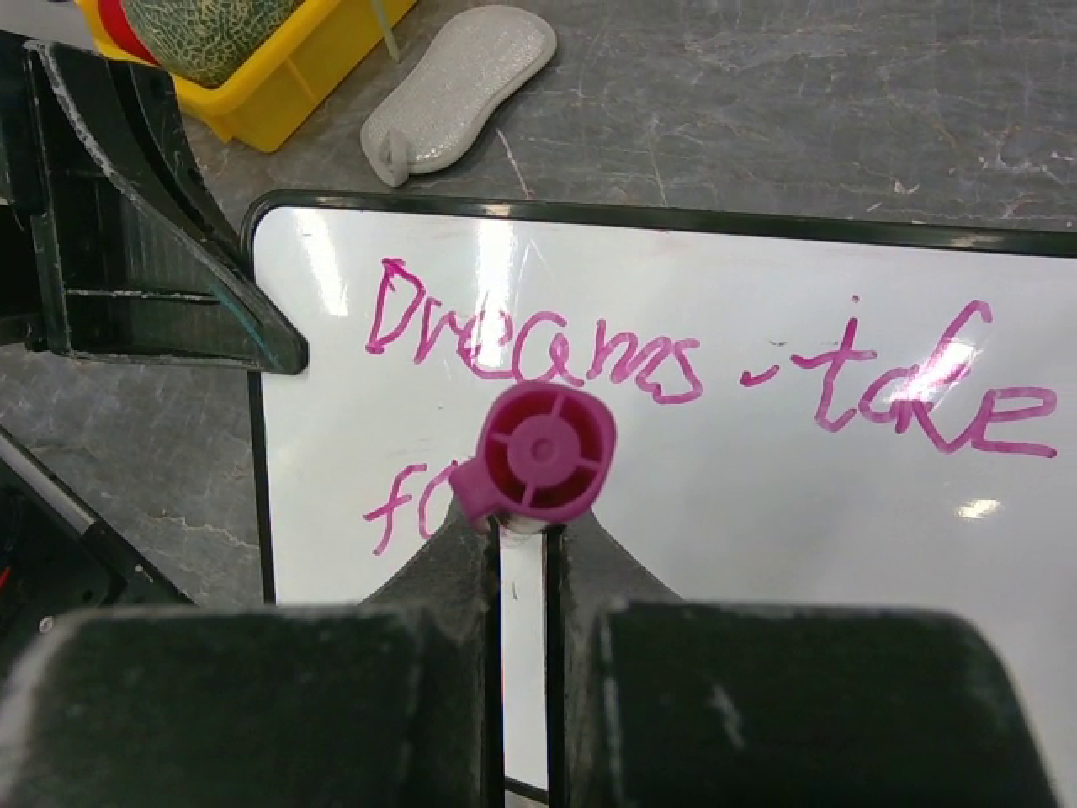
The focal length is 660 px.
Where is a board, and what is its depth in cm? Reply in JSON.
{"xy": [838, 396], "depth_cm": 17.1}
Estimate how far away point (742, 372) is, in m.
0.178
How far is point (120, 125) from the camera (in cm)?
21.3
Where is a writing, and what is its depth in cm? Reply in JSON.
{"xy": [618, 357], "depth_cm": 18.9}
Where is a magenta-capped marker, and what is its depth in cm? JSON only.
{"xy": [544, 455], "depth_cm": 7.2}
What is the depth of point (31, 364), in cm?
44.9
